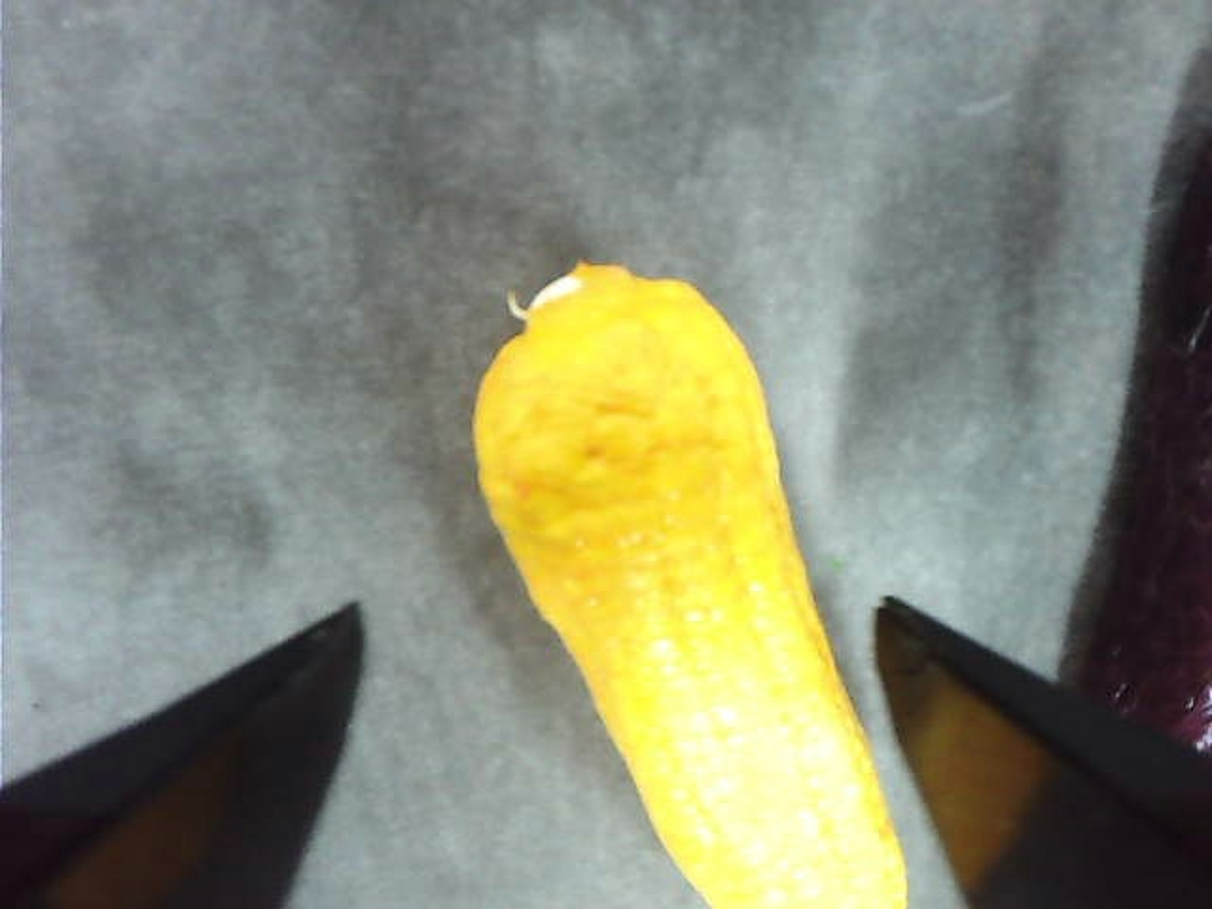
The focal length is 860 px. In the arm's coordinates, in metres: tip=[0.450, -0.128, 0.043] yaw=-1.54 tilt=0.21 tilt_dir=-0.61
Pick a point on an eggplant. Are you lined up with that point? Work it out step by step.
Eggplant: at (1146, 663)
Where the gripper would land: (619, 629)
Gap right in the image ≈ 0.101 m
Gap up in the image ≈ -0.018 m
Image right, in the arm's axes = (cos(yaw), sin(yaw)) = (cos(-1.54), sin(-1.54)) = (0.031, -1.000)
Image up, in the arm's axes = (-sin(yaw), cos(yaw)) = (1.000, 0.031)
Move = gap right * image right + gap up * image up = 0.101 * (0.031, -1.000) + (-0.018) * (1.000, 0.031) = (-0.015, -0.102) m
Goal = tip + move = (0.450, -0.128) + (-0.015, -0.102) = (0.435, -0.230) m
Distance to move = sqrt((-0.015)^2 + (-0.102)^2) = 0.103 m
Lined up (within 0.02 m)? 0.103 >= 0.02, so no
